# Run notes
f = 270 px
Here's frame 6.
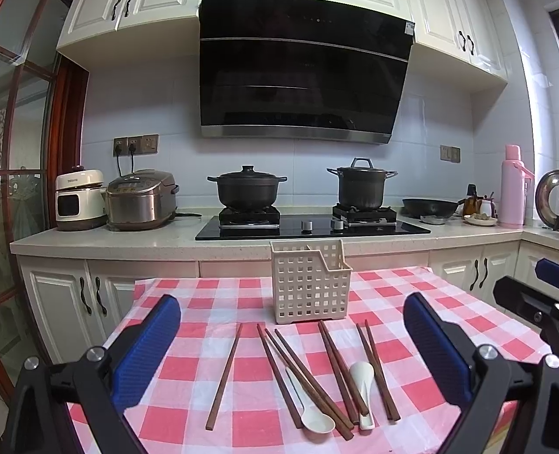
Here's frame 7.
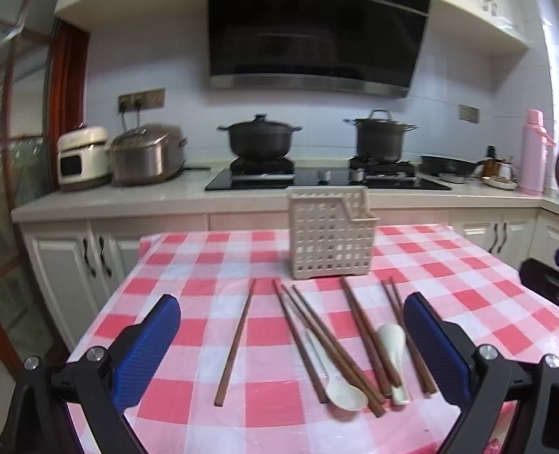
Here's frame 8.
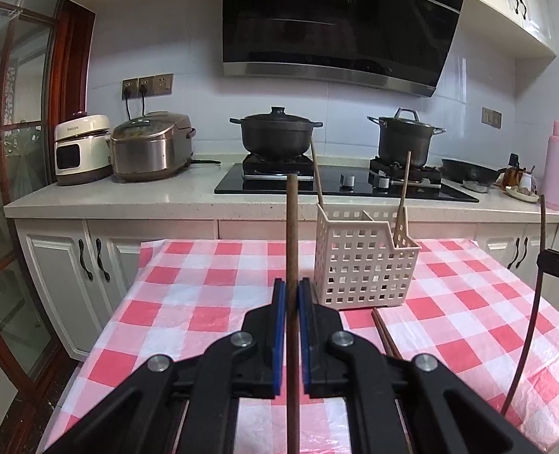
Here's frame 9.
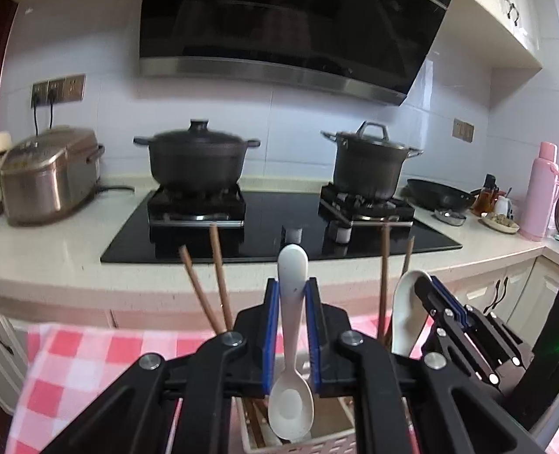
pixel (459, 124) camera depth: 41.7 inches.
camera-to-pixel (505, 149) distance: 40.4 inches.
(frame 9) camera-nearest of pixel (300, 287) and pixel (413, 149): Pixel (300, 287).
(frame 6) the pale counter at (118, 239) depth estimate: 30.5 inches.
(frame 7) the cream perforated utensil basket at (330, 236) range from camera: 17.5 inches.
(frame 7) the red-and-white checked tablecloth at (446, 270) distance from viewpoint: 18.4 inches.
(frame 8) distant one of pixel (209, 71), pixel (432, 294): Pixel (209, 71).
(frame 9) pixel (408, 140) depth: 40.5 inches.
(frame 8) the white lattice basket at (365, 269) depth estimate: 14.4 inches.
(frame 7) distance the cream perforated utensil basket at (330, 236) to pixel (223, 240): 11.7 inches.
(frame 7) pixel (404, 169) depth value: 35.9 inches.
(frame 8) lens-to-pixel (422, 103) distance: 42.0 inches.
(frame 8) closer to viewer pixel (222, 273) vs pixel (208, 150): Pixel (222, 273).
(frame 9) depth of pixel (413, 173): 43.1 inches.
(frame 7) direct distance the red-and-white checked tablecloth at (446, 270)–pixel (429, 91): 46.3 inches.
